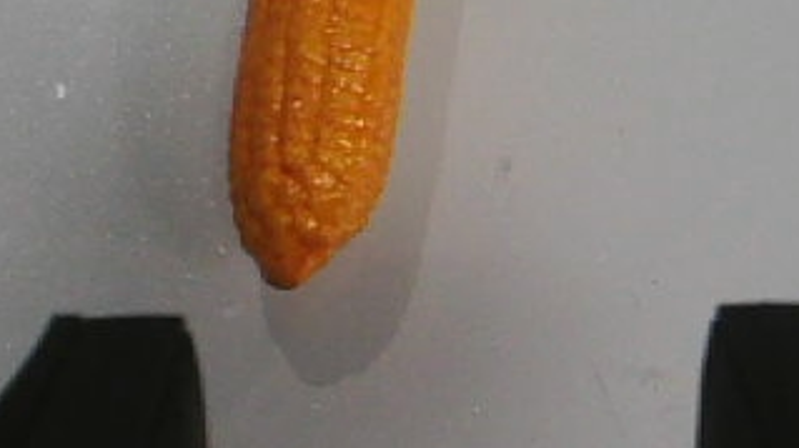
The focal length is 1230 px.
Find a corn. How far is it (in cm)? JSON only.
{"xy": [331, 51], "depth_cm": 28.3}
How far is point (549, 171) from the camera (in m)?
0.317
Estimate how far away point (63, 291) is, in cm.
29.6
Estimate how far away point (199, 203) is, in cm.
30.7
